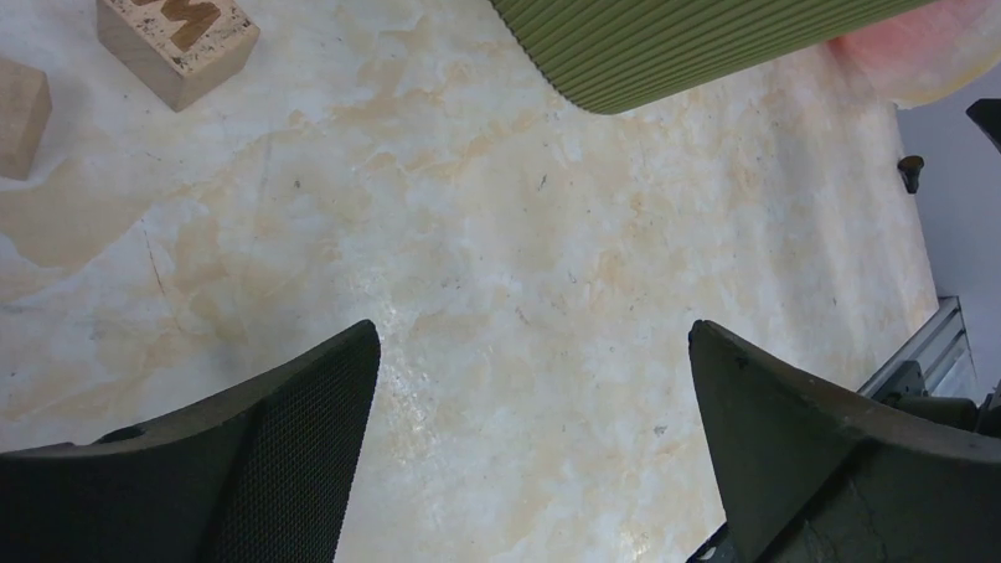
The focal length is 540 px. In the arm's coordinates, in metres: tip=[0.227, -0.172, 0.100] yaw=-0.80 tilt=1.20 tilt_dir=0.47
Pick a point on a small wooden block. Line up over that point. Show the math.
Small wooden block: at (27, 109)
Where the gripper would land: (401, 351)
Error right in the picture ≈ -0.119 m
Error up in the picture ≈ 0.054 m
Picture right, in the arm's axes = (cos(yaw), sin(yaw)) = (cos(-0.80), sin(-0.80)) = (0.697, -0.717)
Picture up, in the arm's axes = (-sin(yaw), cos(yaw)) = (0.717, 0.697)
Move = error right × picture right + error up × picture up = -0.119 × (0.697, -0.717) + 0.054 × (0.717, 0.697) = (-0.044, 0.123) m
New position = tip + move = (0.227, -0.172) + (-0.044, 0.123) = (0.183, -0.049) m
Distance to move = √((-0.044)² + 0.123²) = 0.131 m
Lined up before moving (within 0.02 m)? 0.131 ≥ 0.02, so no
